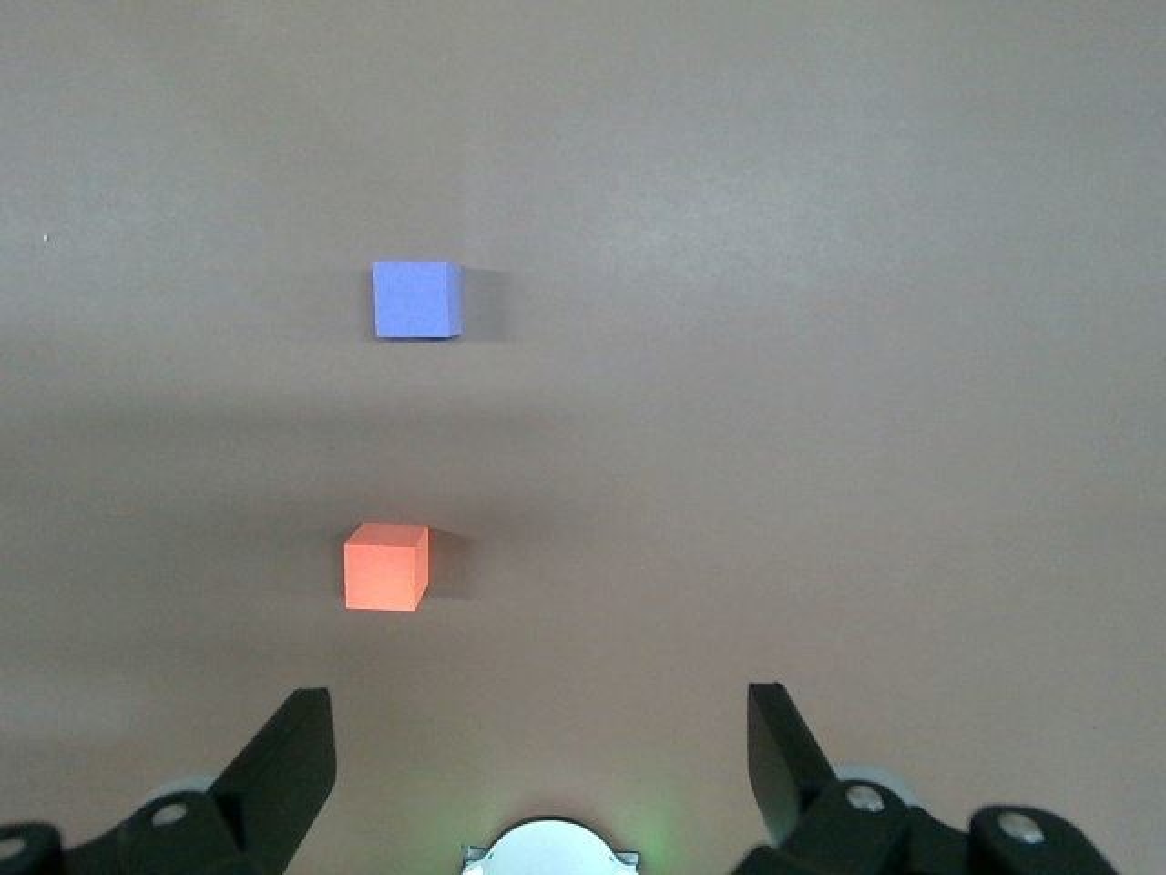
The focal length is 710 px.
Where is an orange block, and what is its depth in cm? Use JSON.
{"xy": [387, 556], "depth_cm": 61.1}
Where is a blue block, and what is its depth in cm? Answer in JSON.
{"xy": [414, 292], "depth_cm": 56.7}
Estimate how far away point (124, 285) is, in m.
0.627
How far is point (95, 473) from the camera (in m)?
0.662
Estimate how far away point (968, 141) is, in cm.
59.4
